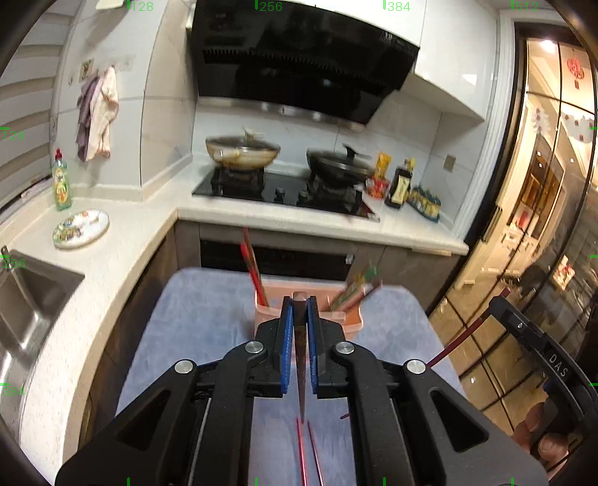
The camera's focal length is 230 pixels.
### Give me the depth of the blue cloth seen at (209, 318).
The blue cloth seen at (209, 318) sits 0.439 metres from the camera.

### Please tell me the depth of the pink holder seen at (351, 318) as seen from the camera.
Relative to the camera, the pink holder seen at (351, 318) sits at a depth of 0.399 metres.

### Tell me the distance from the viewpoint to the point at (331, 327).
The point at (331, 327) lies at roughly 0.097 metres from the camera.

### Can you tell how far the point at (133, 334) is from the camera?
The point at (133, 334) lies at roughly 0.417 metres from the camera.

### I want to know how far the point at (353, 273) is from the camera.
The range from the camera to the point at (353, 273) is 0.940 metres.

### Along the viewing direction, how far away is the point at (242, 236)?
The distance between the camera and the point at (242, 236) comes out to 0.776 metres.

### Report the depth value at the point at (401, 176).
The camera sees the point at (401, 176) at a depth of 1.039 metres.

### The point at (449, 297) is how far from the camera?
The scene depth at the point at (449, 297) is 1.180 metres.

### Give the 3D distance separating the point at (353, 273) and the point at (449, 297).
Between the point at (353, 273) and the point at (449, 297), the distance is 0.779 metres.

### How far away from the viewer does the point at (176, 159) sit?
The point at (176, 159) is at a depth of 0.920 metres.

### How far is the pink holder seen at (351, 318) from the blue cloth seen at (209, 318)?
The Euclidean distance from the pink holder seen at (351, 318) to the blue cloth seen at (209, 318) measures 0.288 metres.

